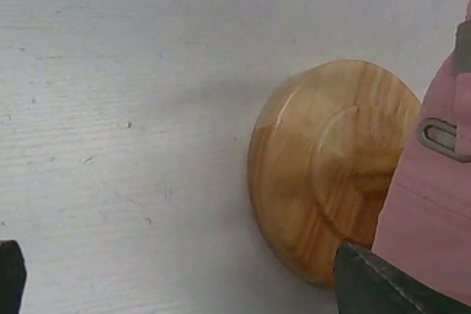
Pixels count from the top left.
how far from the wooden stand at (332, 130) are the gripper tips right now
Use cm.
23.3 centimeters
